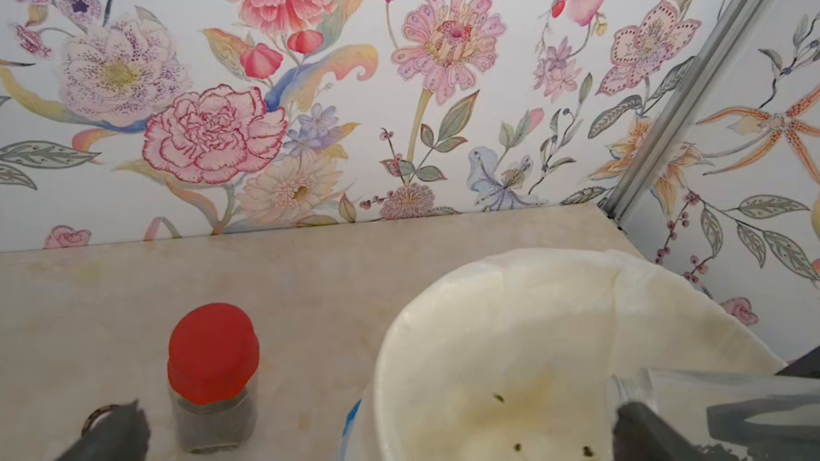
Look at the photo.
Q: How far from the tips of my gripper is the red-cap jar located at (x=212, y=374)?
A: About 12.4in.
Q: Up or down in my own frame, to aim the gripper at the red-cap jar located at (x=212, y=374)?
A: Down.
